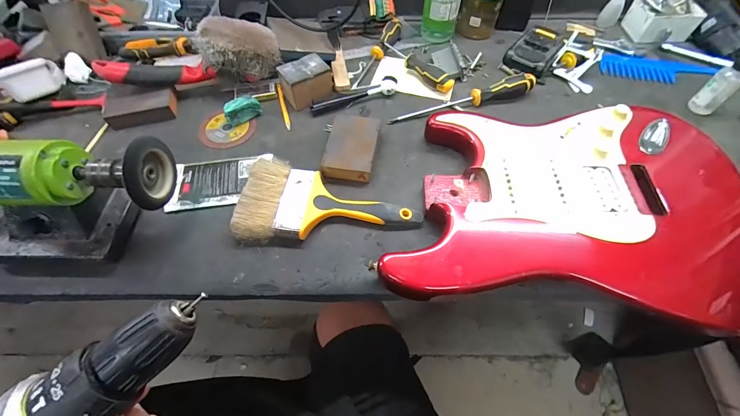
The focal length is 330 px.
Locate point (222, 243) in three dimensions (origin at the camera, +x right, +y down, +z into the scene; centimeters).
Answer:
(-18.7, 4.5, 41.5)

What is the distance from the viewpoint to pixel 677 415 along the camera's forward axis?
2.783 feet

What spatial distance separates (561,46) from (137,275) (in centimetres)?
76.4

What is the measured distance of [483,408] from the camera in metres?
0.991

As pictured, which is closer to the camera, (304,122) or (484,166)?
(484,166)

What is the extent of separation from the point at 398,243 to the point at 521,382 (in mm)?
864

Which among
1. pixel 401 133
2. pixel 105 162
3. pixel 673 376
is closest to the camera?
pixel 105 162

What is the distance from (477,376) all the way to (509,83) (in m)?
0.889

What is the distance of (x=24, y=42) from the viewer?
0.606m

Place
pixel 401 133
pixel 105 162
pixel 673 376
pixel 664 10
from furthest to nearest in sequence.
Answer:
pixel 673 376 → pixel 664 10 → pixel 401 133 → pixel 105 162

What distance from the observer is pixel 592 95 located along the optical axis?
564 mm

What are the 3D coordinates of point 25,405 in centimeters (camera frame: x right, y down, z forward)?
(-18.4, 10.5, 17.5)

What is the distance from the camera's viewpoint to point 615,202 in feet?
1.289

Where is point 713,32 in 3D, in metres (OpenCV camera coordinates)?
(0.633, -0.324, 0.604)

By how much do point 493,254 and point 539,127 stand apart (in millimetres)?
218

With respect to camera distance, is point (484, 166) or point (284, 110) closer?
point (484, 166)

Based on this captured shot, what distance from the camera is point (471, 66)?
0.595 meters

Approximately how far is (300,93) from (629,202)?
476 millimetres

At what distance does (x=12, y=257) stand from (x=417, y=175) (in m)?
0.521

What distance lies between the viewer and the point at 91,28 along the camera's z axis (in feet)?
1.917

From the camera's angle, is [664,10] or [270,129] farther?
[664,10]

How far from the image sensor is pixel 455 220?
15.06 inches

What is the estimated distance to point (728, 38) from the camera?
0.590 meters
